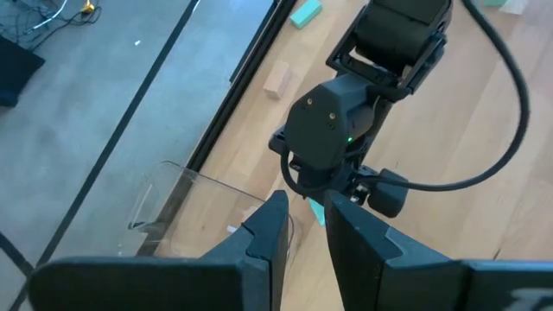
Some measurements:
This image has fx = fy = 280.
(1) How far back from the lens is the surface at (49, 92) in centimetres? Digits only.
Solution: 180
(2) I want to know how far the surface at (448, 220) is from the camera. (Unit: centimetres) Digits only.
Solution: 40
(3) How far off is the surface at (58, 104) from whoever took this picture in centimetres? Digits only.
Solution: 175
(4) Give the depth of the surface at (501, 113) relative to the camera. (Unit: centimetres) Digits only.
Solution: 42
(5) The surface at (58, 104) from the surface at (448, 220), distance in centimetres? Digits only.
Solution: 217
